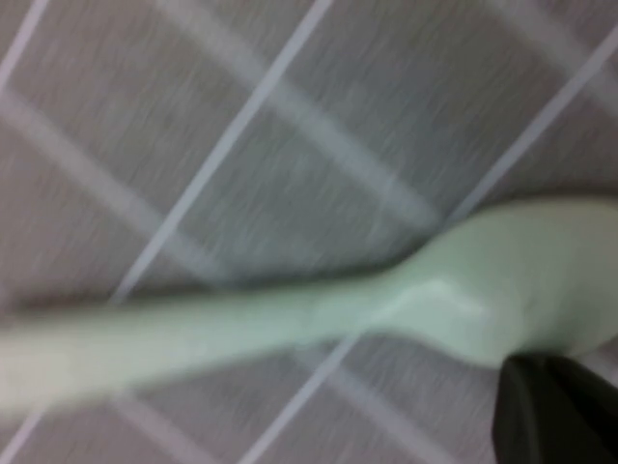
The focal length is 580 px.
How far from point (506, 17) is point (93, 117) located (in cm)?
9.0

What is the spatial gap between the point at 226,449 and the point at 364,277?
5.7cm

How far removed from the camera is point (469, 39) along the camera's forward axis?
0.391 ft

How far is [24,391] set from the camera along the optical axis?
0.463 feet

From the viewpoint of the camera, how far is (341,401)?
0.140 m

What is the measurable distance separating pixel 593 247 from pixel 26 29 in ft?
0.419

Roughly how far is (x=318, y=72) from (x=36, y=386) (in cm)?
9.8

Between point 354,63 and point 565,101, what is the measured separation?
43 millimetres

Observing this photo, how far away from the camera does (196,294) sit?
5.43 inches

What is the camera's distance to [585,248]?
11.4 cm

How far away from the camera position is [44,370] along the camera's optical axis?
13.9cm

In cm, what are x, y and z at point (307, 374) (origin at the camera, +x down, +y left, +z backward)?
(3.1, 0.0, -13.9)

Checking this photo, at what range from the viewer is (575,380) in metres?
0.104

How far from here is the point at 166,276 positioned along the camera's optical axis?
138mm

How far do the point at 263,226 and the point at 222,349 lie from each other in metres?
0.030

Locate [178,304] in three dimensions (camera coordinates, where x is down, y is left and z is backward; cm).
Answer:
(1.3, 2.9, -13.4)

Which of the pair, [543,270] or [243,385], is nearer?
[543,270]

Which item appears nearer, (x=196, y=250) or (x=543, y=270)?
(x=543, y=270)

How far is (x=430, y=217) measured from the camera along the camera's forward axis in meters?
0.128

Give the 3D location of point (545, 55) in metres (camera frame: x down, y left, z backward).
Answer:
(-0.038, -0.048, -0.118)

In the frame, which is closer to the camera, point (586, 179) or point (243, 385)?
point (586, 179)
